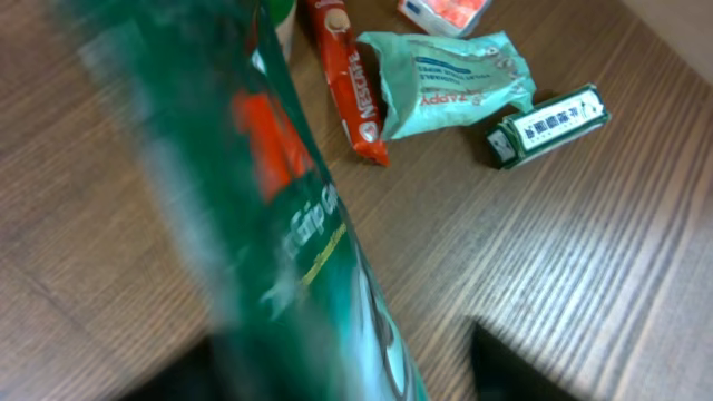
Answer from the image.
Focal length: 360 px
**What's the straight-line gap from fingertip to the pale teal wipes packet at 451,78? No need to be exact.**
8 inches

